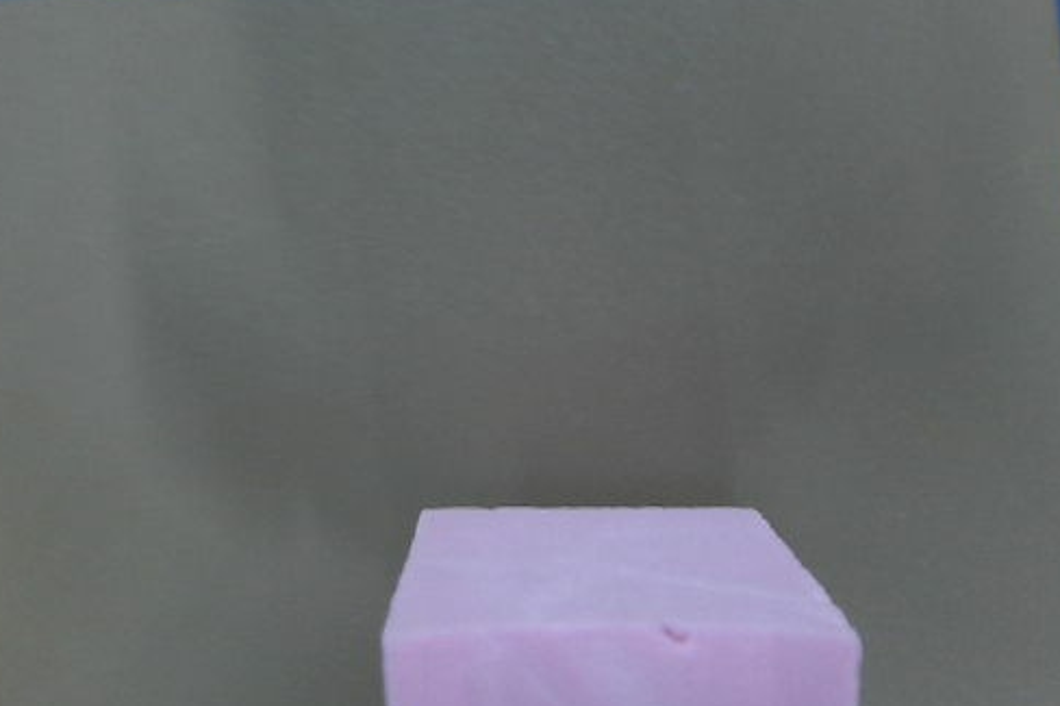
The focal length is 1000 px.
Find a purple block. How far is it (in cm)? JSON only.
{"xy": [598, 639], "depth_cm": 12.5}
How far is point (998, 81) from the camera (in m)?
0.20
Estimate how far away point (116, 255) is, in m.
0.20
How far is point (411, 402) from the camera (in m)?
0.20
